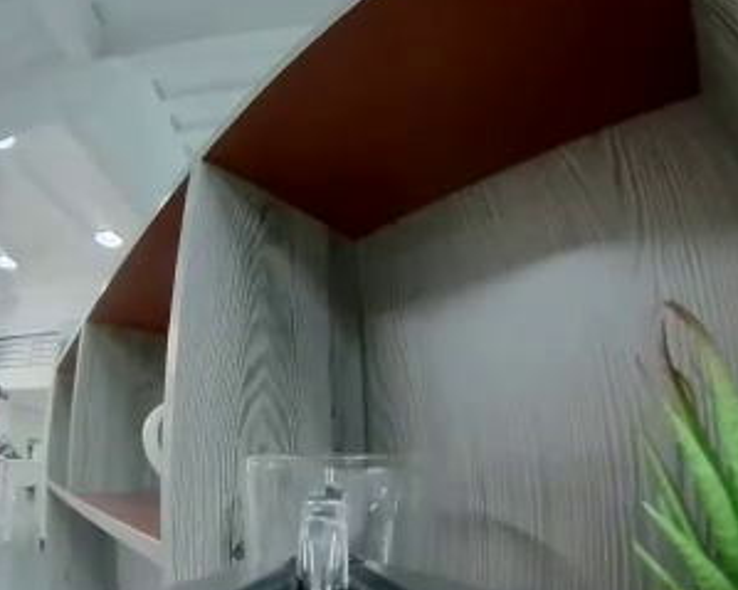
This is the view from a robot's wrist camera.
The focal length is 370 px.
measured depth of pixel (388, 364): 0.242 m
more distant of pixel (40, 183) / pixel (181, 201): pixel (40, 183)
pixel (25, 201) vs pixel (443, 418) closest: pixel (443, 418)
